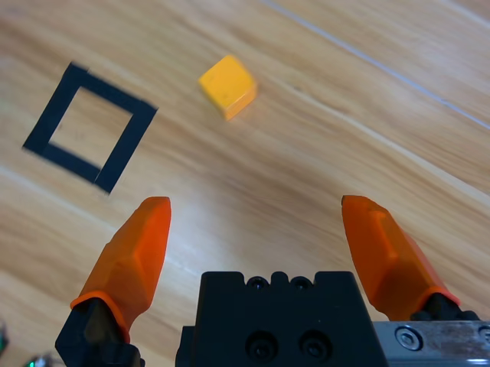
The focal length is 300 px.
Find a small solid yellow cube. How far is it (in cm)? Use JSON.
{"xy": [227, 83], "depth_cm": 27.3}
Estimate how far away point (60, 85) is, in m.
0.307
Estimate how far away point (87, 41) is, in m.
0.308
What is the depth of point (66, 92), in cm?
30.7
